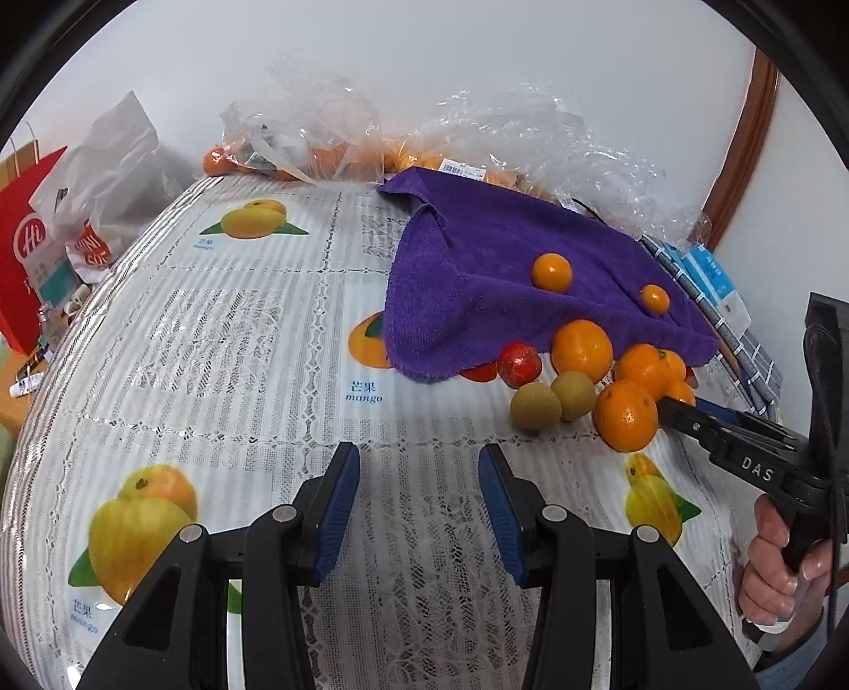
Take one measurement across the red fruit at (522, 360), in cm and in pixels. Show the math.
Real size ≈ 2.4 cm
Edges: (498, 373), (538, 353)
Size in the image = √((538 − 498)² + (373 − 353)²) = 45 px
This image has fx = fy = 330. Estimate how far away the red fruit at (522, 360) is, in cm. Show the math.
Depth = focal length × real size ÷ size in the image = 330 × 2.4 ÷ 45 = 17.6 cm
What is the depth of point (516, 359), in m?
0.163
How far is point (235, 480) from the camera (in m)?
0.107
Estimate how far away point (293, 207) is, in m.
0.251
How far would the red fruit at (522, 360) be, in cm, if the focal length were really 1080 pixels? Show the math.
Depth = focal length × real size ÷ size in the image = 1080 × 2.4 ÷ 45 = 57.6 cm
